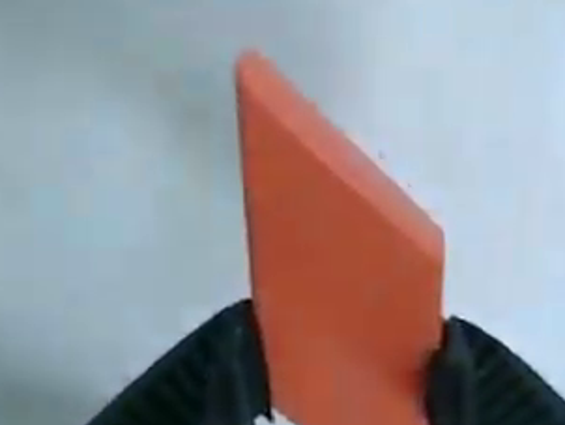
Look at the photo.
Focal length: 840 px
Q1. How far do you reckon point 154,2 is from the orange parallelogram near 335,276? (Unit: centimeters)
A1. 6.3

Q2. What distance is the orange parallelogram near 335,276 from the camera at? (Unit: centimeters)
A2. 11.2

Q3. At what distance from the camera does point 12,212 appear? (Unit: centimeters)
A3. 17.7

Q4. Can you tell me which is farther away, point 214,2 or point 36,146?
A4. point 36,146

